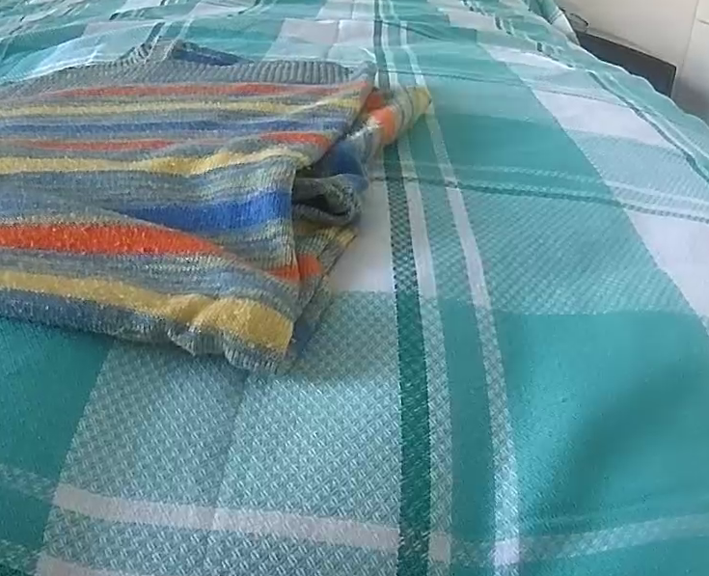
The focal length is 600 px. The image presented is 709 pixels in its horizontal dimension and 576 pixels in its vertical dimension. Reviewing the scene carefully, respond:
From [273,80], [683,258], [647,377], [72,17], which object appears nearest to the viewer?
[647,377]

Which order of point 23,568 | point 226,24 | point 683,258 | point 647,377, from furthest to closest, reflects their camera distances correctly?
point 226,24 → point 683,258 → point 647,377 → point 23,568

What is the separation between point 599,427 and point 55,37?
46.4cm

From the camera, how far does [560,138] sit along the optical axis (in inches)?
10.38

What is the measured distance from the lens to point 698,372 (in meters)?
0.138

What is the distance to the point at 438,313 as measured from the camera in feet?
0.501

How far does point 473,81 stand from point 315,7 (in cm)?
52.9

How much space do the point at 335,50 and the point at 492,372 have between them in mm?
282

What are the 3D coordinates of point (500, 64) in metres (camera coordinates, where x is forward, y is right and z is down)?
(0.371, 0.099, -0.153)

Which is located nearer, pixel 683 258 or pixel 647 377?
pixel 647 377

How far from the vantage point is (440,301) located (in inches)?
6.17

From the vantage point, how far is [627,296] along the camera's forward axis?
0.536ft

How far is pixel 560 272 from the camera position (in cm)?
17.2

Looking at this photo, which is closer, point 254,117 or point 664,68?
point 254,117

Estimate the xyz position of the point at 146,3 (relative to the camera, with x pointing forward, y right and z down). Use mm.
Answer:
(862, -310, -491)

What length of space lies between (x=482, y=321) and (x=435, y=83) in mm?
201

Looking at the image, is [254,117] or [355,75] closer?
[254,117]

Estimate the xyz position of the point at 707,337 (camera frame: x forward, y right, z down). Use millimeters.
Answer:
(150, 102, 7)

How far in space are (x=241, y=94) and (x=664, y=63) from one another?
1.433 m

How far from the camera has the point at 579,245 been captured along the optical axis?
18.6 cm

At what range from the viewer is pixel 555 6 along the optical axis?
1218 mm

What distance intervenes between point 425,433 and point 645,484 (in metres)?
0.049

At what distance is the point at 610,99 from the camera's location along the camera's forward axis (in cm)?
33.5
